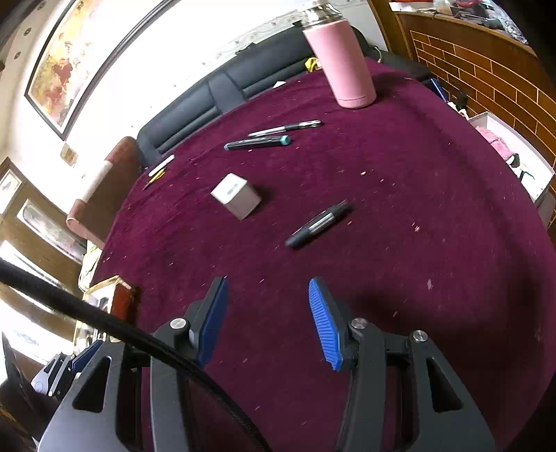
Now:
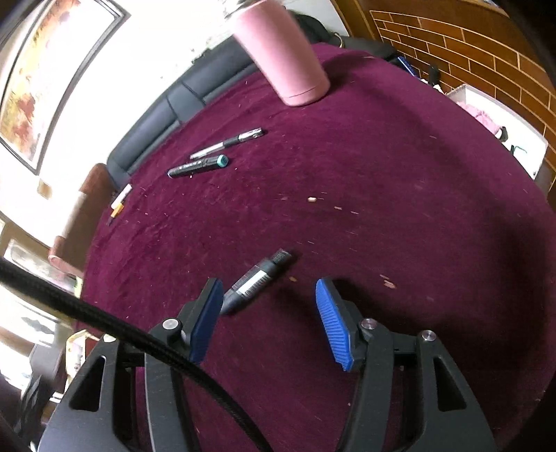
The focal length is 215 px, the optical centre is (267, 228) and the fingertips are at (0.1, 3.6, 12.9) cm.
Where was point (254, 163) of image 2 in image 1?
[314, 145]
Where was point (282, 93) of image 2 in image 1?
[338, 96]
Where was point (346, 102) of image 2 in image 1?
[390, 112]
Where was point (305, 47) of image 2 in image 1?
[362, 64]
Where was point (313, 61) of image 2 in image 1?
[367, 75]
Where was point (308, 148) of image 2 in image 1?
[359, 140]
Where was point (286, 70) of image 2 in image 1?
[345, 79]
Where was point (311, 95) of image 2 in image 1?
[362, 101]
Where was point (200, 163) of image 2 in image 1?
[263, 139]
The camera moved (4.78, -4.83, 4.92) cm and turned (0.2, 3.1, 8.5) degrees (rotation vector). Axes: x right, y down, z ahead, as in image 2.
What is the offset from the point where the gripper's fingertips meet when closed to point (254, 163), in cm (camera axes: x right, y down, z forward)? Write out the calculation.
Same point in image 1: (314, 145)
Lens distortion: too large to triangulate
Estimated depth ≈ 22.9 cm
Right of the camera ≈ -1.4 cm
Down from the camera ≈ -7.2 cm
From the fingertips = (right, down, depth) - fingertips = (-1.4, -7.2, 22.9) - (0.1, 3.6, 12.9) = (-1.5, -10.8, 10.0) cm
Between the fingers? no
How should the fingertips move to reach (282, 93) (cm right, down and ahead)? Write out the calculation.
Same point in image 1: (338, 96)
Lens distortion: too large to triangulate
Estimated depth ≈ 22.0 cm
Right of the camera ≈ 1.8 cm
Down from the camera ≈ -16.2 cm
From the fingertips = (right, down, depth) - fingertips = (1.8, -16.2, 22.0) - (0.1, 3.6, 12.9) = (1.7, -19.8, 9.1) cm
Between the fingers? no
